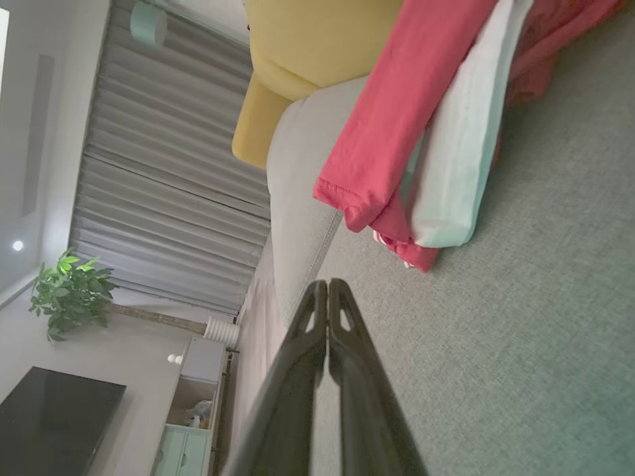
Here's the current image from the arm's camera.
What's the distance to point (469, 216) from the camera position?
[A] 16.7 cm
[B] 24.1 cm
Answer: [A]
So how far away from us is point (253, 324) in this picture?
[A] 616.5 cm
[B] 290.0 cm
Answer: [B]
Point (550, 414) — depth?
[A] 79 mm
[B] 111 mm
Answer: [B]
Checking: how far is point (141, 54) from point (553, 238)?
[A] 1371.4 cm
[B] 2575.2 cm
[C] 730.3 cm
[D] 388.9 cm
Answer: [D]
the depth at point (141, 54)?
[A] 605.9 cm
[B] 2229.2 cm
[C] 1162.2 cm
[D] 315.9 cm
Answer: [D]
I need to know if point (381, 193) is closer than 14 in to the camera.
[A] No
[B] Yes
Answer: [B]
